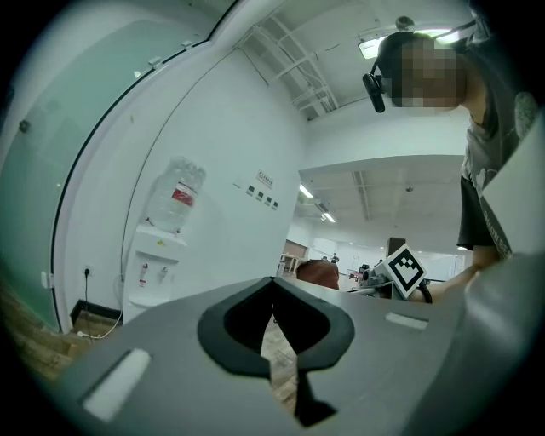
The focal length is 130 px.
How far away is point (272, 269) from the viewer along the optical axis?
159.2 centimetres

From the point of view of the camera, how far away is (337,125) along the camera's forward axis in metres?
1.598

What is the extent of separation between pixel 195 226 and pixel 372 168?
1956 millimetres

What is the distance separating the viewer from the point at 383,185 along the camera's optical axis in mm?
2880

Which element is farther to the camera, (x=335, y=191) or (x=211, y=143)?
(x=335, y=191)

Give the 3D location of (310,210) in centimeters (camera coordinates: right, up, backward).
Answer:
(143.1, 19.2, -475.8)

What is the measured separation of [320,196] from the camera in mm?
4512

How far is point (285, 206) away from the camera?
168.1 cm

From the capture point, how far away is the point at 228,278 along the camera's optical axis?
1162 mm

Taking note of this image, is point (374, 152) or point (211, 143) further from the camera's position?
point (374, 152)

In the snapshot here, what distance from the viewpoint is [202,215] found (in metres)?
0.973

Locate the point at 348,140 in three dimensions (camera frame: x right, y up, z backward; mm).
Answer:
(999, 986, -1408)

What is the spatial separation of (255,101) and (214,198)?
4.079 feet

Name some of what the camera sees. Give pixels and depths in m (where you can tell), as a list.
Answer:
- bottle (174,201): 0.621 m
- cloth (319,272)
- dispenser (153,269)

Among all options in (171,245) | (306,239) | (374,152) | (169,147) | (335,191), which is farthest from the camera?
(306,239)

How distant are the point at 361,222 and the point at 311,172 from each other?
14.699 feet

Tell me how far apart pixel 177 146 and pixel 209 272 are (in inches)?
42.50

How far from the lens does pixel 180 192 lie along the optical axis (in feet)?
2.110
